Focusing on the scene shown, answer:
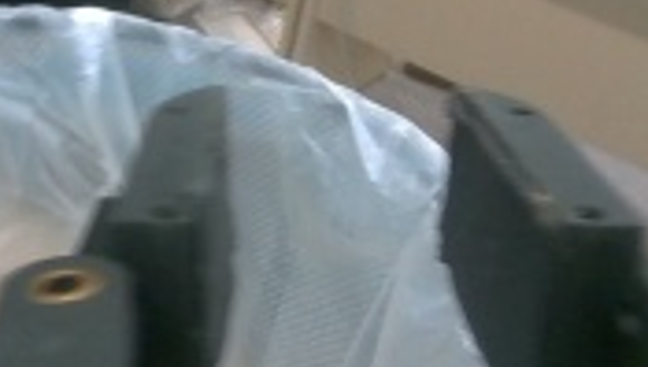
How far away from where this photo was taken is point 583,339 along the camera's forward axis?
79 millimetres

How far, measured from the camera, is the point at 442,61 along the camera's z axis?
5.192 feet

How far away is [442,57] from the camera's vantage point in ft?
5.18

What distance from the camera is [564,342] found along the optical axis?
0.08 metres

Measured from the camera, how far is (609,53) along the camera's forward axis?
1.42m

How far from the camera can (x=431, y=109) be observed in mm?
2122

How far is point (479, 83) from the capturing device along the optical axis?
5.133 feet
